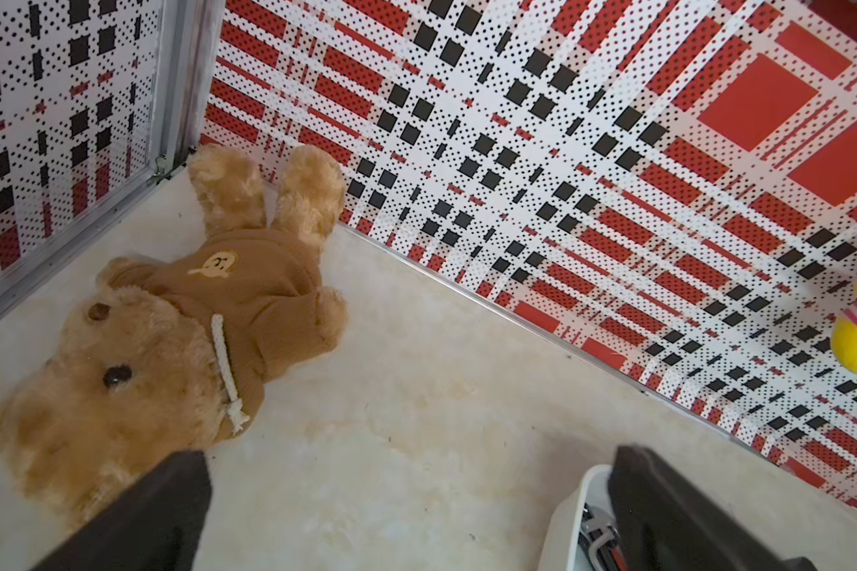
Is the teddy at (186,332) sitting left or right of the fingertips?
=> Left
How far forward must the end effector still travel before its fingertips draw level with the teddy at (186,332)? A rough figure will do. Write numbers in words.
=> One hundred fifty-seven millimetres
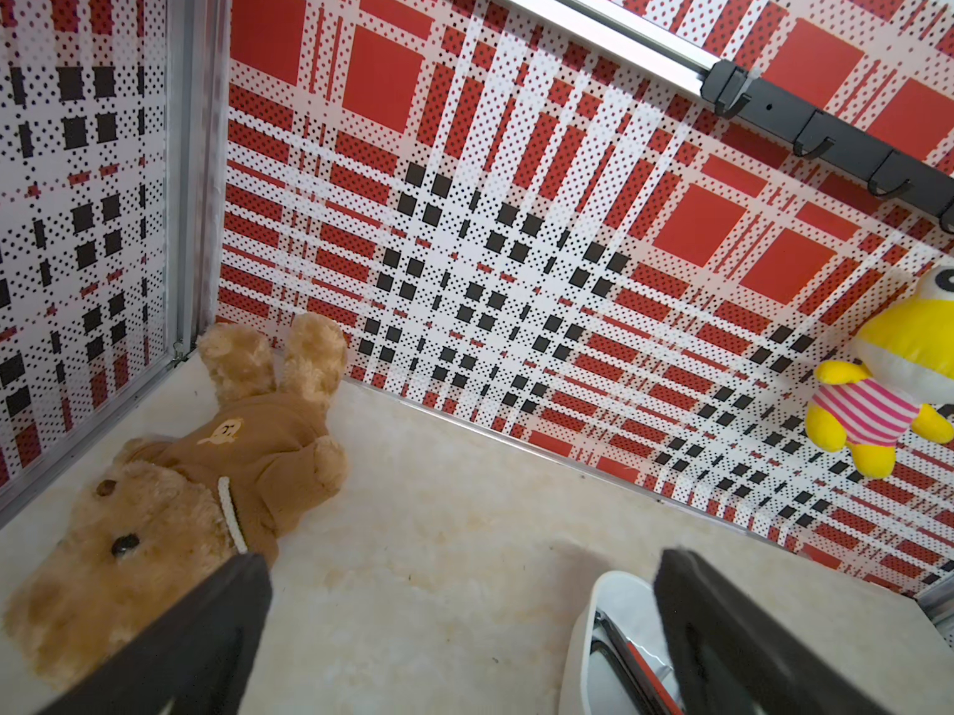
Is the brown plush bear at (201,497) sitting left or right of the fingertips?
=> Left
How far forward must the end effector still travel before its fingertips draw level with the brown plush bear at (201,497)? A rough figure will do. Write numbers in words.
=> One hundred fifty-two millimetres
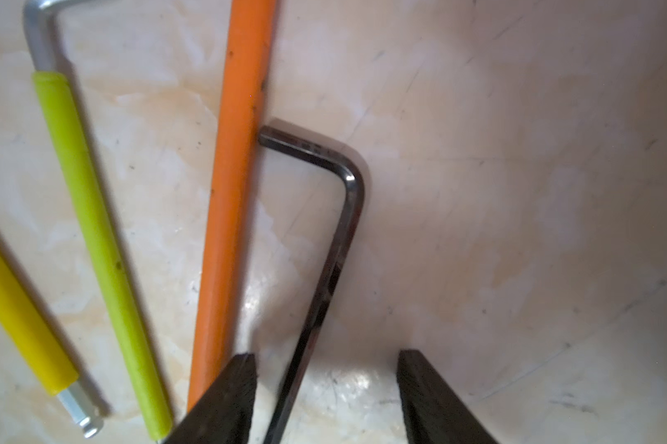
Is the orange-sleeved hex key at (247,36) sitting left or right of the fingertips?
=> Left
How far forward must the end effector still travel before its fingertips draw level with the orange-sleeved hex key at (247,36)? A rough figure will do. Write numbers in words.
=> Twenty-eight millimetres
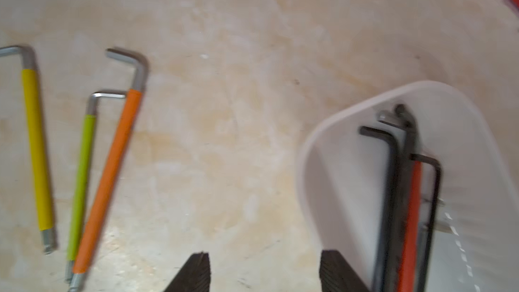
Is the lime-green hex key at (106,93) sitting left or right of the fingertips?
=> Left
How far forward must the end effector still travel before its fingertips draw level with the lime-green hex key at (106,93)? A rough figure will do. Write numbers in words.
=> One hundred sixty-three millimetres
